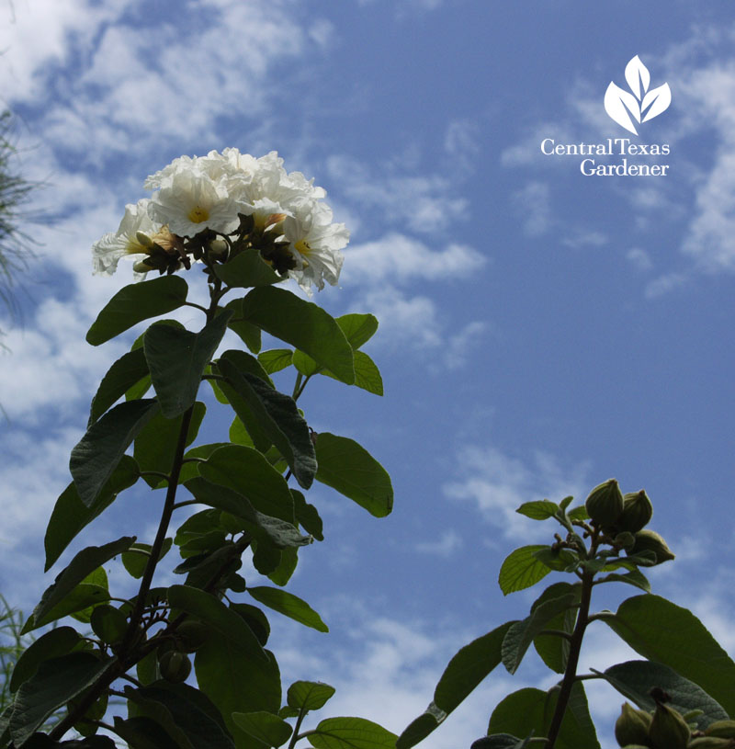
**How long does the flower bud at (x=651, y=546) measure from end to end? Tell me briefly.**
Best guess, 2.2 cm.

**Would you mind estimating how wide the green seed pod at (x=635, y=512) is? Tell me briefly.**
1.5 cm wide.

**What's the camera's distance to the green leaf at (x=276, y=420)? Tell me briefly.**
Approximately 73.1 cm.

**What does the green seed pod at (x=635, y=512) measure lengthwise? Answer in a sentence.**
My estimate is 2.3 cm.

